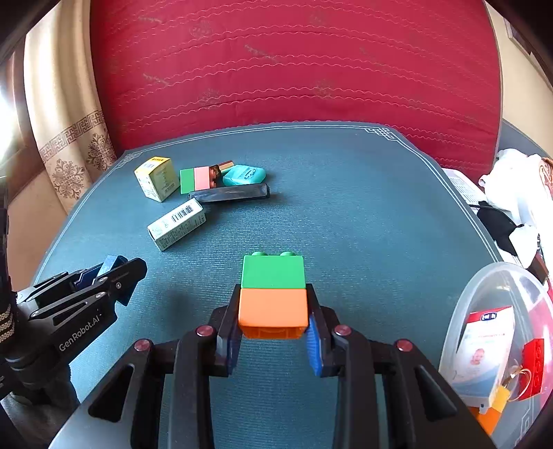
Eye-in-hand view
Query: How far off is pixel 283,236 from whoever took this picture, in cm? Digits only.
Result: 21
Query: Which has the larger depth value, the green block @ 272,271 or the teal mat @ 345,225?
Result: teal mat
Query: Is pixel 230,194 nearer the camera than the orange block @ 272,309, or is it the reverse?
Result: orange block @ 272,309
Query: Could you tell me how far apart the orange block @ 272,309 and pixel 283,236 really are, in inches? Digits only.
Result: 5
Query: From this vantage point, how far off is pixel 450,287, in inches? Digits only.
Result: 6
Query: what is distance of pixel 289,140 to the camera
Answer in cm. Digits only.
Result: 38
